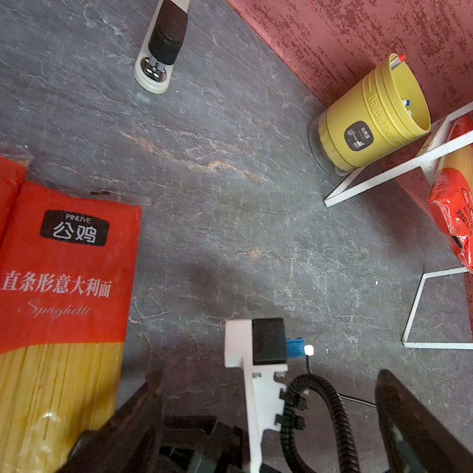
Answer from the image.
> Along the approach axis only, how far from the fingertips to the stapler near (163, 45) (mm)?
248 millimetres.
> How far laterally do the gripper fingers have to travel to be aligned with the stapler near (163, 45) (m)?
Left by 0.100 metres.
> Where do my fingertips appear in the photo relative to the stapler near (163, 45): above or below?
Below.
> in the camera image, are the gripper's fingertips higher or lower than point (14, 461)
Higher.
